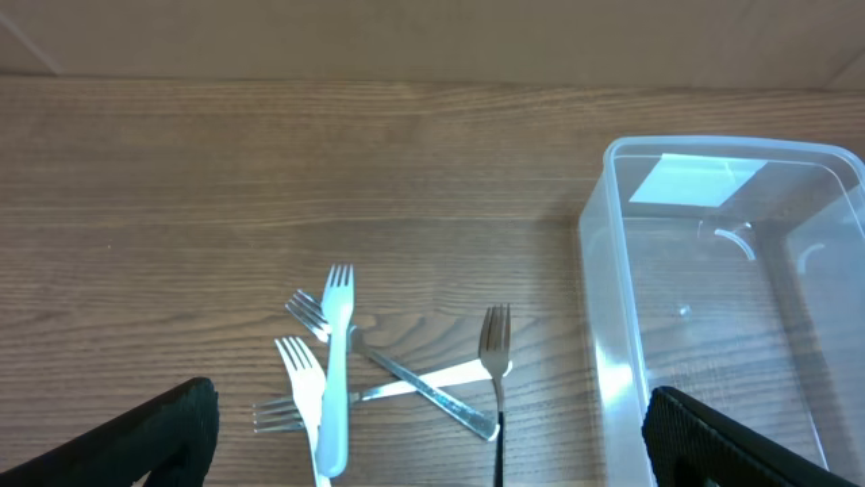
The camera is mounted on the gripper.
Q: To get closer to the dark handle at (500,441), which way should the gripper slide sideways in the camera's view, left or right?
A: right
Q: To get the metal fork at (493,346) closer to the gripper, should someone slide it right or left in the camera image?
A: left
